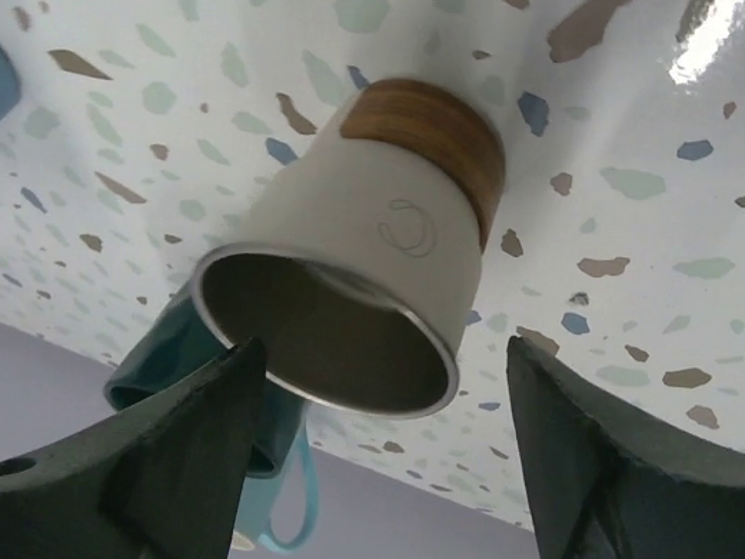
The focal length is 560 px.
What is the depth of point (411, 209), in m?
0.141
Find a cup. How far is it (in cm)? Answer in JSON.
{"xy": [349, 268], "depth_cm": 12.2}
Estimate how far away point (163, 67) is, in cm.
21.0
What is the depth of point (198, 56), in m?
0.201
